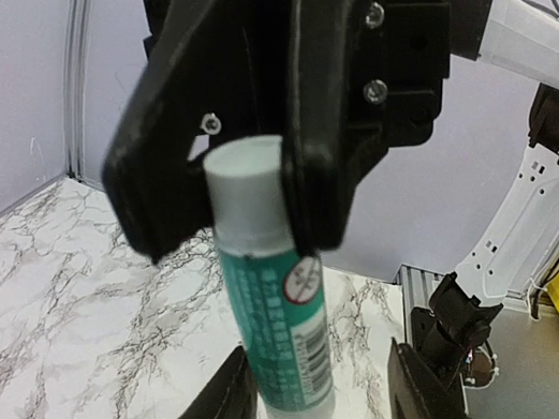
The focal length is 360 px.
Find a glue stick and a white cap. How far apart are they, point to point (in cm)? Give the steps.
Glue stick: pixel (274, 284), depth: about 5.7 cm
White cap: pixel (243, 168), depth: about 5.2 cm
Difference across the image: about 1.9 cm
Depth difference = 5.7 - 5.2 = 0.5 cm
Straight-line distance = sqrt(difference across the image^2 + depth difference^2) = sqrt(1.9^2 + 0.5^2) = 2.0 cm
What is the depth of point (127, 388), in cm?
31.5
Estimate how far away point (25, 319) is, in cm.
33.1
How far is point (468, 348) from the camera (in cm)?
39.6
